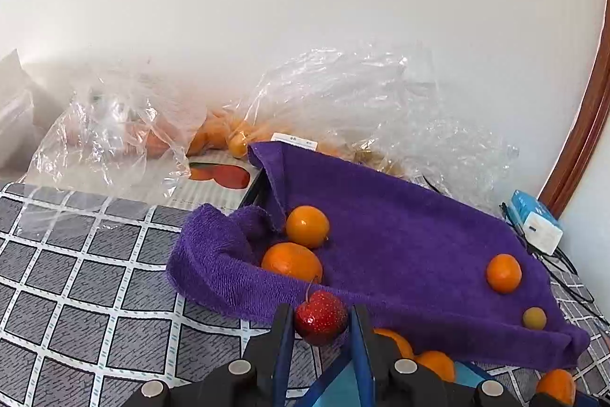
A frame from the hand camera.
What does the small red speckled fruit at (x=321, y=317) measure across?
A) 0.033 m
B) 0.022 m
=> B)
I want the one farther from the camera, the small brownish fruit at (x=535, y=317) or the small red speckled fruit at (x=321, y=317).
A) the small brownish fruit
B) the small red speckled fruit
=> A)
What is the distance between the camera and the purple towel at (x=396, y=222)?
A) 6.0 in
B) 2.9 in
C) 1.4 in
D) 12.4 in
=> D)
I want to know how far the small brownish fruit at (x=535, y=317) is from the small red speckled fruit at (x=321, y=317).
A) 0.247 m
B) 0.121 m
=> A)
